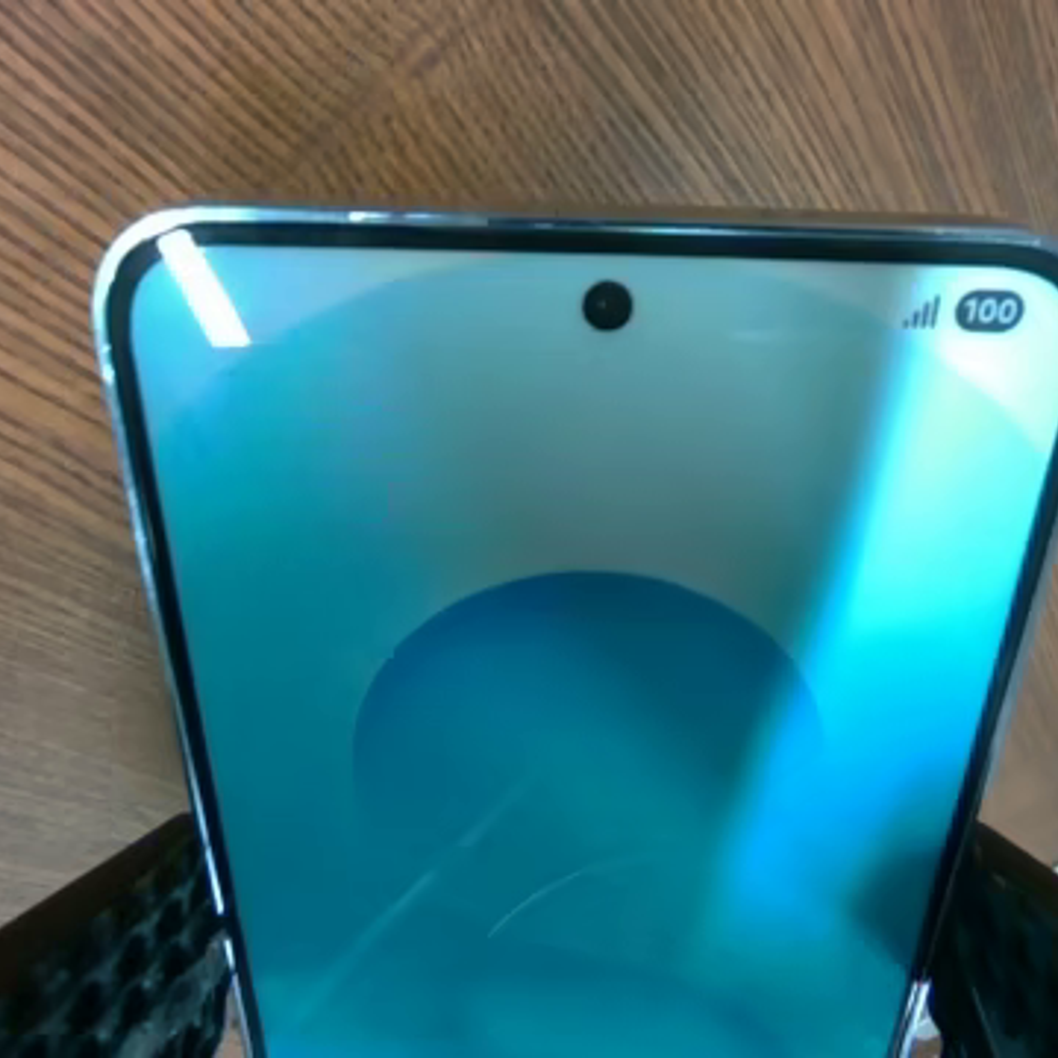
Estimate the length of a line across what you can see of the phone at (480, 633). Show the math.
Real span ≈ 6.8 cm
Edges: (160, 633), (1024, 633)
Apparent span = 1024 - 160 = 864 px
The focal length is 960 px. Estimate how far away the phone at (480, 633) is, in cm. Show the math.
Depth = focal length · real span / apparent span = 960 · 6.8 / 864 = 7.6 cm
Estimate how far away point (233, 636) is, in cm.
7.5
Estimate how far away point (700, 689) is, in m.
0.077
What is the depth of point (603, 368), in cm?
6.5
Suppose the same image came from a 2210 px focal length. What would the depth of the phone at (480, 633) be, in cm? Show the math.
Depth = focal length · real span / apparent span = 2210 · 6.8 / 864 = 17.4 cm
